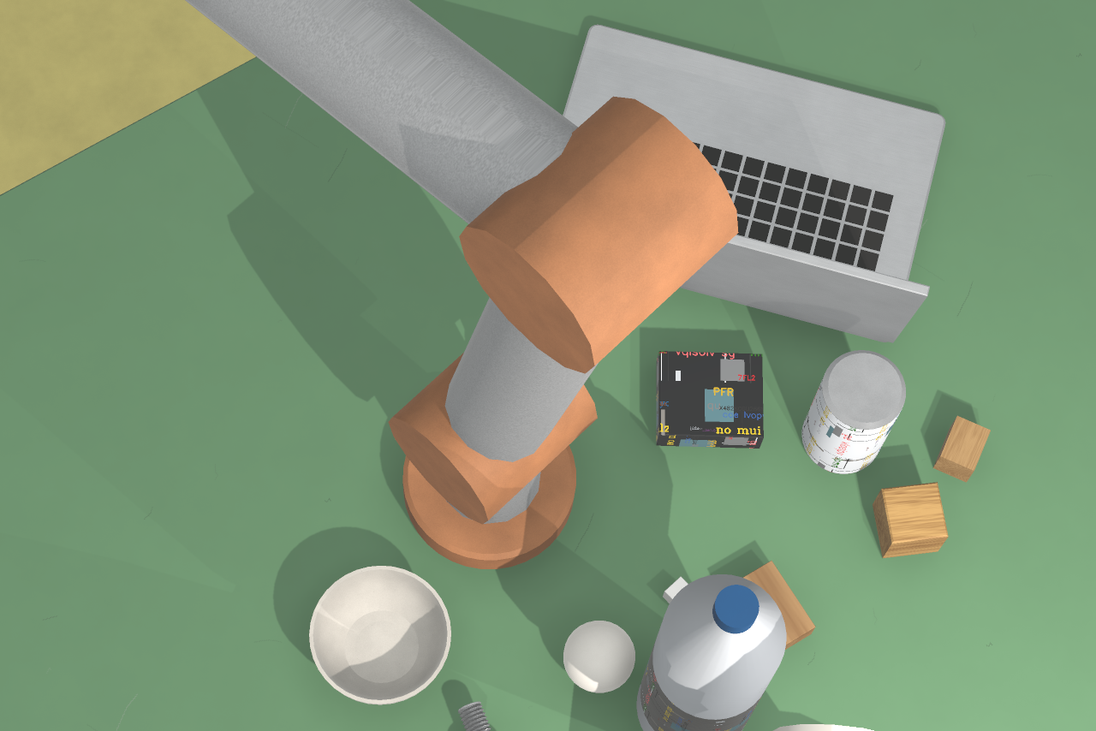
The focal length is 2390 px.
Estimate the camera's range to the spot at pixel (718, 566). (Unit: m) Answer in JSON.
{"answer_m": 1.94}
Estimate the camera's range to the spot at pixel (14, 182). (Unit: m) Answer in JSON.
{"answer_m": 2.84}
Estimate the camera's range to the spot at pixel (532, 84). (Unit: m) Answer in JSON.
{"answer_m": 2.08}
Estimate the camera's range to the block at (961, 448). (Unit: m) Answer in JSON.
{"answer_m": 1.95}
